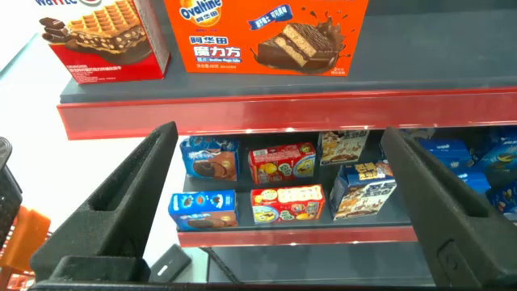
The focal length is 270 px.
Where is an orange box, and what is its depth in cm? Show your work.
Pixel: (266, 35)
Edge pixels: (176, 37), (358, 37)
Size in the image = 358 - 176 = 182 px
True size: about 15.1 cm
Distance from the camera = focal length * true size / size in the image = 270 * 15.1 / 182 = 22.4 cm
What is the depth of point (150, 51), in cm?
23.6
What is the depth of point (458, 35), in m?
0.310
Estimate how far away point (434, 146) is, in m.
0.544
